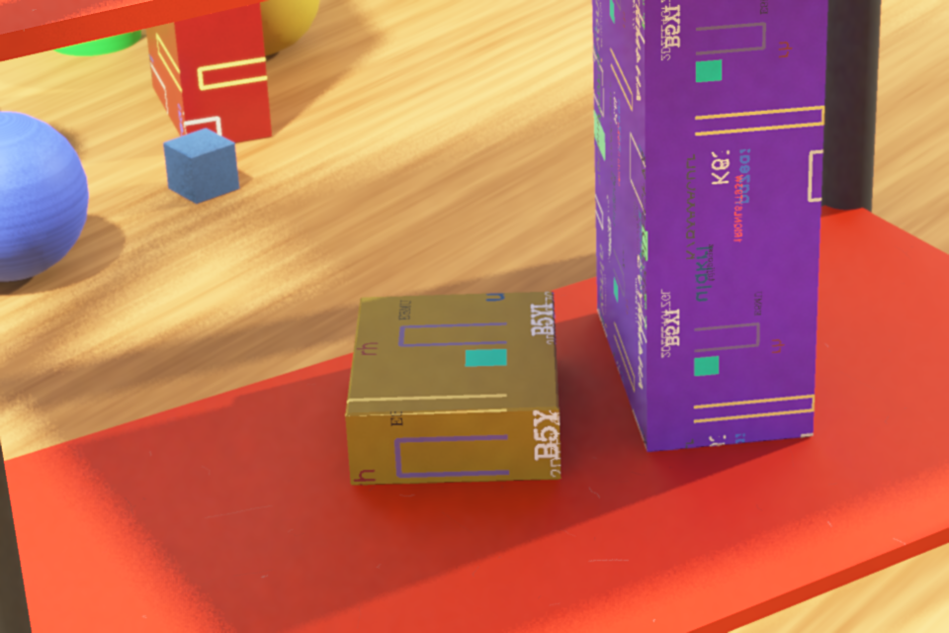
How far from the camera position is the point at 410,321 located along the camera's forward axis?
0.772 meters

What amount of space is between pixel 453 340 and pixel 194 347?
0.401ft

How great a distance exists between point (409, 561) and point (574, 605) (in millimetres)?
57

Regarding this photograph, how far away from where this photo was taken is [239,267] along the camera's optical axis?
891 mm

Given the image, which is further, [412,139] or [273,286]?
[412,139]

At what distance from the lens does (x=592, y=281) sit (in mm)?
854

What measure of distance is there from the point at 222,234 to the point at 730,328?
272mm

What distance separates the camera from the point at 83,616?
26.47 inches

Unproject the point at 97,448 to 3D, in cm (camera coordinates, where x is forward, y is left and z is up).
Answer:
(75.9, 12.8, -4.5)

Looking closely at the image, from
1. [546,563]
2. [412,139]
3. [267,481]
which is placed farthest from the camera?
[412,139]

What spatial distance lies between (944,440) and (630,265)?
0.119 metres

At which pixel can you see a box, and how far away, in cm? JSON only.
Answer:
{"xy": [454, 390], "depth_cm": 72.9}

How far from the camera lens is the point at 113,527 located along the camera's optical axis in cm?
71.5

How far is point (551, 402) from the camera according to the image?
720mm

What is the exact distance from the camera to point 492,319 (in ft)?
2.530

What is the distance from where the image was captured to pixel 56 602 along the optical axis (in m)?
0.679

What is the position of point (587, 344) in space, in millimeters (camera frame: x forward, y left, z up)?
(810, -41, -10)

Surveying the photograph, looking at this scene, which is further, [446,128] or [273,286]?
[446,128]
